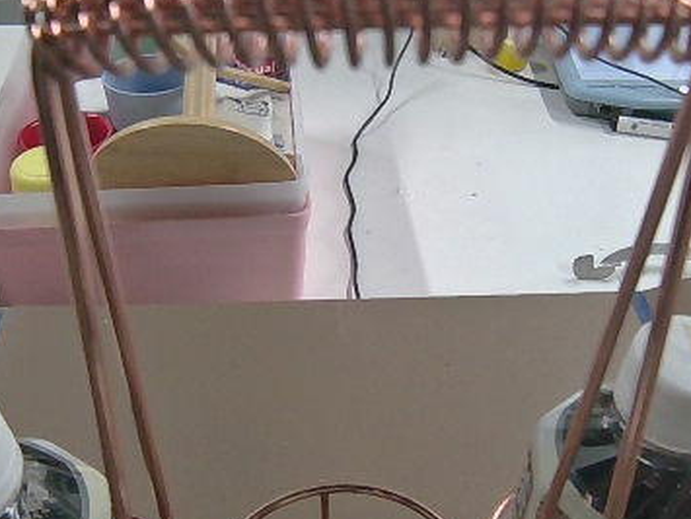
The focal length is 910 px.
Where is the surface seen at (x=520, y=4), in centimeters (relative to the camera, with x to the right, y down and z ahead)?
(2.1, -3.1, 11.2)

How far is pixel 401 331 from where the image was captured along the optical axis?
1.777ft

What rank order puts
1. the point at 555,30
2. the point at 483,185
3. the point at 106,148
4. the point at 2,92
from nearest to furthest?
the point at 555,30 < the point at 106,148 < the point at 2,92 < the point at 483,185

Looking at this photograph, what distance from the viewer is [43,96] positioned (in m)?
0.120

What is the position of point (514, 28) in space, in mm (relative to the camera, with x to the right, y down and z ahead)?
(21, -29, 114)

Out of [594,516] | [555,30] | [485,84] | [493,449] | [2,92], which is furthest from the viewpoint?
[485,84]

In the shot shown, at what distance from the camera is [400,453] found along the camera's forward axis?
0.466m

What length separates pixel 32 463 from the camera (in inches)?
8.74

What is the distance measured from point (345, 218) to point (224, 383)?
1.118 ft

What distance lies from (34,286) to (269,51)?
0.582 metres

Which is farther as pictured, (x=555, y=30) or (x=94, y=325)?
(x=94, y=325)

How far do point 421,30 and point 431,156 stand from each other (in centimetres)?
80.6

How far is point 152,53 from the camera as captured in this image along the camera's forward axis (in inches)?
4.66

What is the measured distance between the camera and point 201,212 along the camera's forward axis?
633 millimetres

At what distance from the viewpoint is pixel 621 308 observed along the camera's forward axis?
0.163 meters

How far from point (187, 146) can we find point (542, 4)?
51.8 cm

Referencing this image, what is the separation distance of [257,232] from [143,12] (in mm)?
535

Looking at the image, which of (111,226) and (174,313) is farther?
(111,226)

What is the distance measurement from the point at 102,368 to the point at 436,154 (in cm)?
79.4

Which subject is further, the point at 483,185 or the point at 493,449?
the point at 483,185

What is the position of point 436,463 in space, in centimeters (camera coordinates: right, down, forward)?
(4.7, 10.5, 46.1)

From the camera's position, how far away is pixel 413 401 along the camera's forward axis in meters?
0.496

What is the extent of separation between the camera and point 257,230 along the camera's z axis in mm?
646
